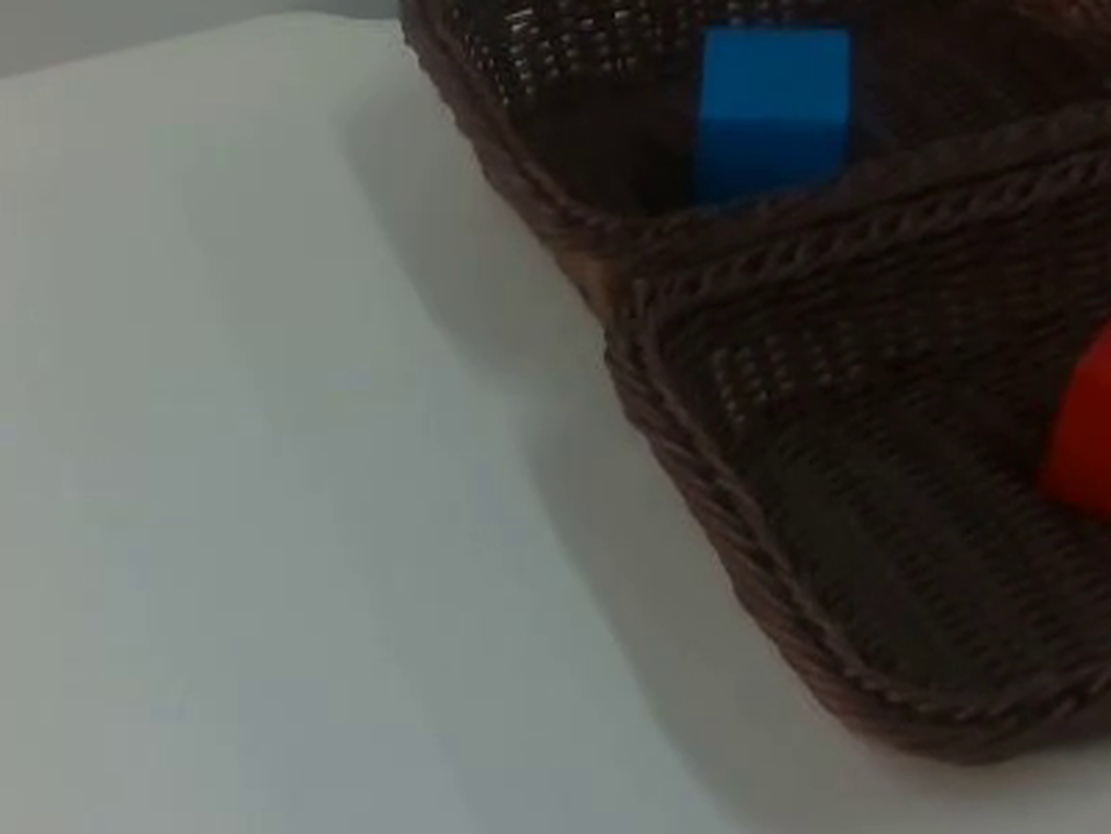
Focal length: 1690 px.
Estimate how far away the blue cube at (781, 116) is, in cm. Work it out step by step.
Physical size ≈ 4.9 cm
Endpoints: (699, 116), (849, 116)
Size in pixels = 849 - 699 = 150 px
Distance from the camera = focal length · physical size / size in pixels = 1690 · 4.9 / 150 = 55.2 cm
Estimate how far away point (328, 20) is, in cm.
74.8
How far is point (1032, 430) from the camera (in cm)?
54.2
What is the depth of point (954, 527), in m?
0.52
